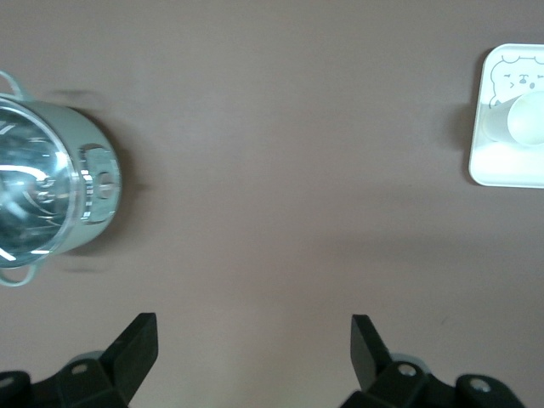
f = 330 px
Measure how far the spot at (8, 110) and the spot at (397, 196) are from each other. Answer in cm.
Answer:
60.6 centimetres
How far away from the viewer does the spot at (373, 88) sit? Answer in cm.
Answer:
53.7 centimetres
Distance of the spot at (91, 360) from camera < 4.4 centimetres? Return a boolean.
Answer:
False
